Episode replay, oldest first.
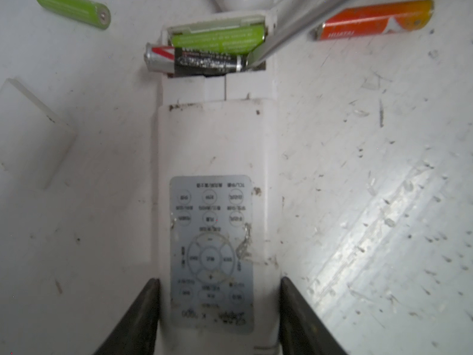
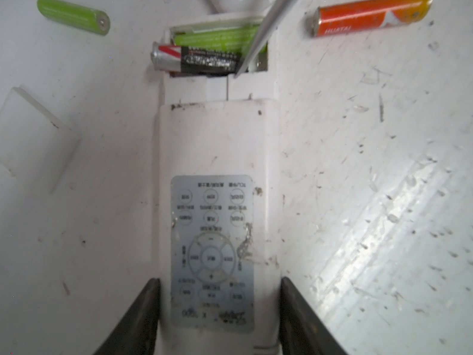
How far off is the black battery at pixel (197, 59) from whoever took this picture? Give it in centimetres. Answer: Roughly 8 cm
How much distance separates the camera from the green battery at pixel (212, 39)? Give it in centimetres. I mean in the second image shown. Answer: Roughly 9 cm
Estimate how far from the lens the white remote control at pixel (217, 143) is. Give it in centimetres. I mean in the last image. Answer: Roughly 8 cm
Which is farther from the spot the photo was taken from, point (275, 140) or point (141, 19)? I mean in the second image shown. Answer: Point (141, 19)
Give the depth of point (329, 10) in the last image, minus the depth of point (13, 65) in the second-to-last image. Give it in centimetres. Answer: -2 cm
